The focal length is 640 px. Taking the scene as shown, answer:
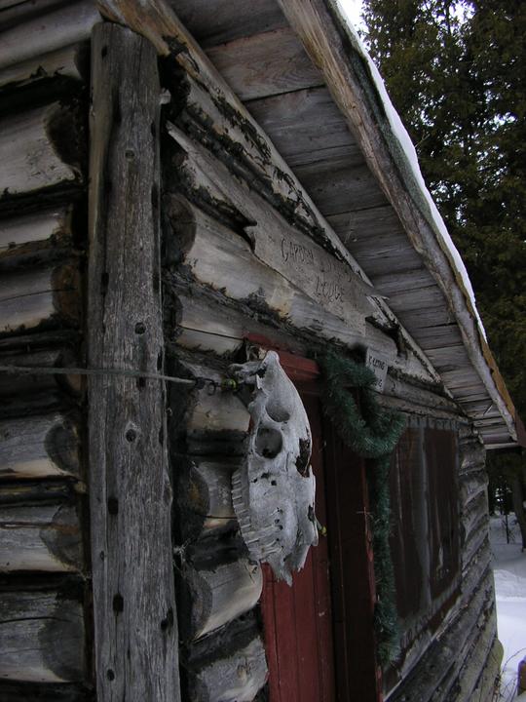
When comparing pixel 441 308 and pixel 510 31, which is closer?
pixel 441 308

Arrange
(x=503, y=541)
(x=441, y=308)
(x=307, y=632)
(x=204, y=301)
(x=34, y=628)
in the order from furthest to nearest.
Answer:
1. (x=503, y=541)
2. (x=441, y=308)
3. (x=307, y=632)
4. (x=204, y=301)
5. (x=34, y=628)

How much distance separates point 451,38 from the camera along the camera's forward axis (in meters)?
13.0

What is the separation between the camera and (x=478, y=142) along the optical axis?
12.7m

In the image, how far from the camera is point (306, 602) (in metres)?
3.21

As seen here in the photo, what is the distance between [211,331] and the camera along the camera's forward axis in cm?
217

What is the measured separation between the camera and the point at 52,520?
176 cm

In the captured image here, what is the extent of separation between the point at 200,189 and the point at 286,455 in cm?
90

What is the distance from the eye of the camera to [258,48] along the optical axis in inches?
83.9

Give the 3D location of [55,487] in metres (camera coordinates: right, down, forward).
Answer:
(-0.58, 0.38, 1.79)

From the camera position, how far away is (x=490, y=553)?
363 inches

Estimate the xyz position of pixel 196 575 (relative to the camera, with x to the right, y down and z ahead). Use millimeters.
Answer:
(-192, 646, 1856)

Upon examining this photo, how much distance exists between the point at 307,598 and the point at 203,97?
238 cm

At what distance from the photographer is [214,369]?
7.04 feet

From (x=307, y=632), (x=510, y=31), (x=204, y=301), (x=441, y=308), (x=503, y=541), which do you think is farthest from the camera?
(x=503, y=541)

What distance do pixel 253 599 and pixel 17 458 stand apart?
95 cm

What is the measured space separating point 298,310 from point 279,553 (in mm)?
1225

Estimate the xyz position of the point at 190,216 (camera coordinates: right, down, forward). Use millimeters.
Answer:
(-224, -413, 1989)

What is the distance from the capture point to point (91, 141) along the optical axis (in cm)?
185

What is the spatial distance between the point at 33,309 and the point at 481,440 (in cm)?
776

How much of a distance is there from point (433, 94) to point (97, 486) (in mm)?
13314

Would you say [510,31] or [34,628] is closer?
[34,628]

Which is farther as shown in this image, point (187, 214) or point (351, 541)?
point (351, 541)
